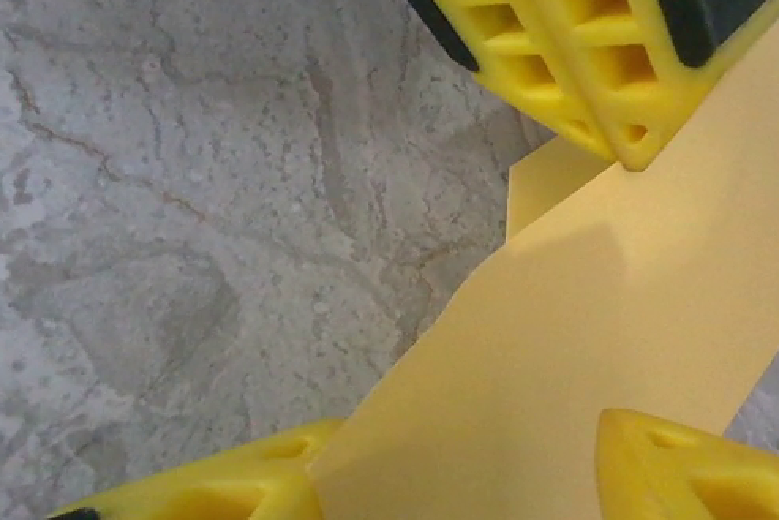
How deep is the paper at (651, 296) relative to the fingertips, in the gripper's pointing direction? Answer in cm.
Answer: 4.0 cm.
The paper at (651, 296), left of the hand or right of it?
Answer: Right.
